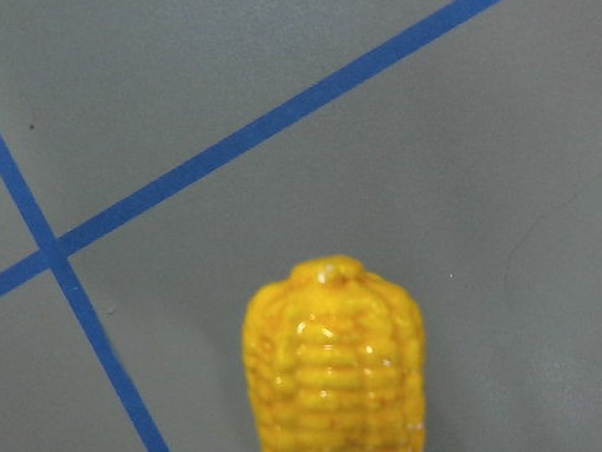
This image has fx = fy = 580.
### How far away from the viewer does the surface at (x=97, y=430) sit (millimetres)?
Around 279 mm.

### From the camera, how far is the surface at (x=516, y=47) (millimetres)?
249 mm from the camera.

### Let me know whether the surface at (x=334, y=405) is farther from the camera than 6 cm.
yes

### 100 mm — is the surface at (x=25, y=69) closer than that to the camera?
no

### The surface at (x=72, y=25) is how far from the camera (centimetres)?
Around 27.0 cm.

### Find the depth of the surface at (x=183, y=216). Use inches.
The depth is 10.6 in.

